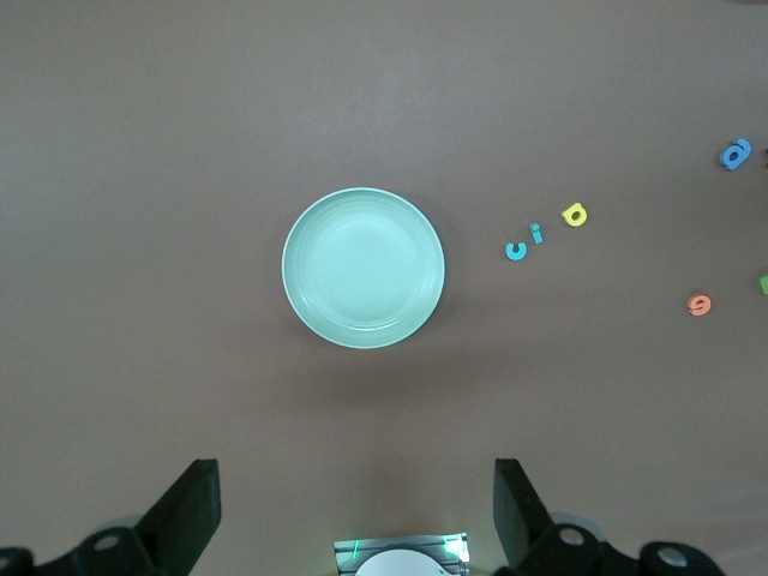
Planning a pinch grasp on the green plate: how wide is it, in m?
about 0.197 m
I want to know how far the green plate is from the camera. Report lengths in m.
about 0.583 m
